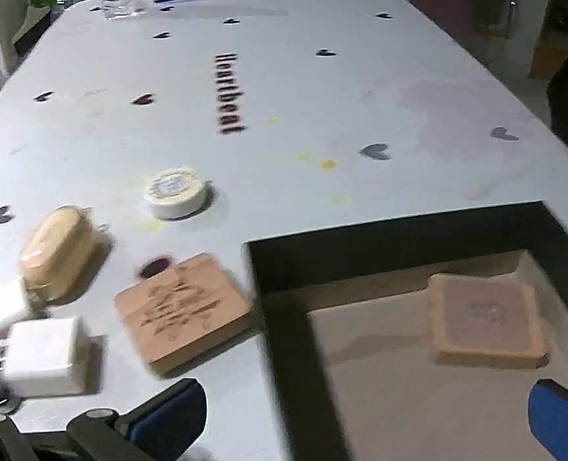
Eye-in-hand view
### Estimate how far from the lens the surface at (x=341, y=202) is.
~395 mm

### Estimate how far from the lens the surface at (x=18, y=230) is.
~391 mm

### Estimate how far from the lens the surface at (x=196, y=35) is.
~702 mm

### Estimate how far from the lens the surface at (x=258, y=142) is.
~466 mm

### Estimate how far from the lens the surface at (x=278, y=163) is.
~439 mm

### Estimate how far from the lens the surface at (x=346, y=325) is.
~299 mm

